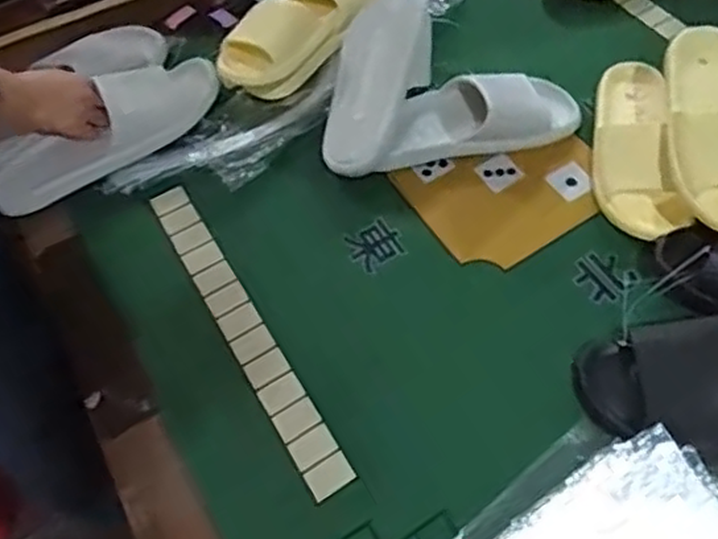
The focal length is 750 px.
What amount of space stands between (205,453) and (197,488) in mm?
30

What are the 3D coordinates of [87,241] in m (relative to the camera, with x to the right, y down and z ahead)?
(-0.293, -0.034, 0.837)

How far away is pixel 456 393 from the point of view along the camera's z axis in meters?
0.712

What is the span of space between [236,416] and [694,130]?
518 millimetres

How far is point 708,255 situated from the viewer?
2.244 feet

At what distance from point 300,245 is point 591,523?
0.387m

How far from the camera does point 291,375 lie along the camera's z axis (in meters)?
0.733

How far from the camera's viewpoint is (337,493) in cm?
67.2

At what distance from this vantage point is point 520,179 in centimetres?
82.7

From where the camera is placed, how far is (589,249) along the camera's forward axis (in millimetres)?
760

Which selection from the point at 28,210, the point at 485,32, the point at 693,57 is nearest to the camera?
the point at 693,57

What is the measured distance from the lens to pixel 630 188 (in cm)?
77.8

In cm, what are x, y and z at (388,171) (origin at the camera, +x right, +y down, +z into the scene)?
(3.4, -11.1, 82.9)

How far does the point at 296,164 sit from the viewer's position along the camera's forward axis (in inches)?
33.48

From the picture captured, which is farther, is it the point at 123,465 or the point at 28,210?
the point at 28,210

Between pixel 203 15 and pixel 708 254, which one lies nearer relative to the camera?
pixel 708 254

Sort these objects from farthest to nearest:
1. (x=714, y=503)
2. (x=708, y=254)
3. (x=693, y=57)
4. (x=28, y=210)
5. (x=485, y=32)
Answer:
(x=485, y=32) > (x=28, y=210) > (x=693, y=57) > (x=708, y=254) > (x=714, y=503)

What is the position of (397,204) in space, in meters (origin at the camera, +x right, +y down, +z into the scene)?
(0.044, -0.073, 0.820)

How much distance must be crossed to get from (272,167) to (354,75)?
0.146 meters

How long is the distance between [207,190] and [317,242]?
14.0 centimetres

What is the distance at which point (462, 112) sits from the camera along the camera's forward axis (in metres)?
0.824

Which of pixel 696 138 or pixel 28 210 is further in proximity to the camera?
pixel 28 210

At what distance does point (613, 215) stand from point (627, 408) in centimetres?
20.1
